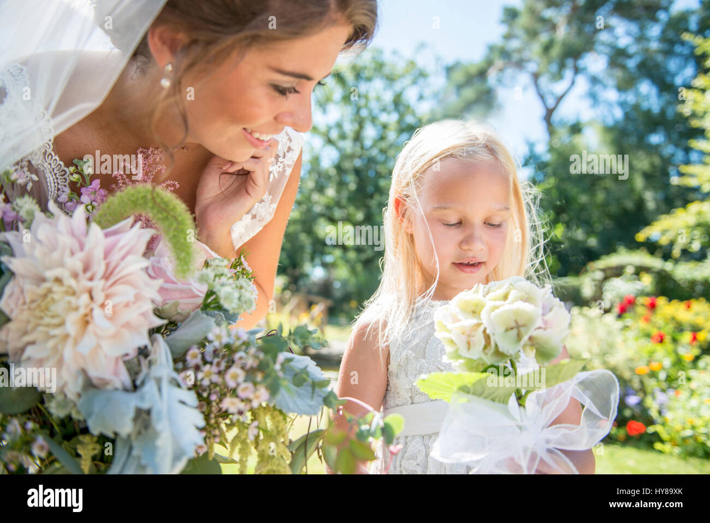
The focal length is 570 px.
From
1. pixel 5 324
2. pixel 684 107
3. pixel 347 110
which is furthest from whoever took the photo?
pixel 347 110

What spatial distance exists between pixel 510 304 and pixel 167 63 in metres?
1.19

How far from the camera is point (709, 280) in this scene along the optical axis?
10.1 meters

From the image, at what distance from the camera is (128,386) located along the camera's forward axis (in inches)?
40.8

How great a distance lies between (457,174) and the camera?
197 centimetres

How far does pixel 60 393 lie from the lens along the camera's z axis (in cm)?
104

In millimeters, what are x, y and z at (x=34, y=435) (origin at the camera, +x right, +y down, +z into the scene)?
(-609, 331, 1091)

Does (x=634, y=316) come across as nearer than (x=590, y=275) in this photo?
Yes

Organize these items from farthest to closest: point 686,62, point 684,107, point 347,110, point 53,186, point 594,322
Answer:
point 686,62 > point 347,110 > point 684,107 > point 594,322 > point 53,186

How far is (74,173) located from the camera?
1.75m

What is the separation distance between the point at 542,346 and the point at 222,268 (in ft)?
2.34

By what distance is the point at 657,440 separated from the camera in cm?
681

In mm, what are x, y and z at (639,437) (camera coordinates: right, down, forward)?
(3421, 2112, 6898)

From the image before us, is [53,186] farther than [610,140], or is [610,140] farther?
[610,140]

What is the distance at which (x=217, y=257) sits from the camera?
1463mm

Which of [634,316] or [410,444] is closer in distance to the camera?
[410,444]

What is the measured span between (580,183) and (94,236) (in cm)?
2064

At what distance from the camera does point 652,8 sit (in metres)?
18.9

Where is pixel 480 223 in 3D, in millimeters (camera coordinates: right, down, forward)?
(416, -127, 1906)

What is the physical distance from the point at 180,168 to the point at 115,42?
514 mm

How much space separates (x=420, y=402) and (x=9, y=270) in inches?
48.6

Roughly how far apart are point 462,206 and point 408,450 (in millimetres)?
806

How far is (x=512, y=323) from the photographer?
3.90 ft
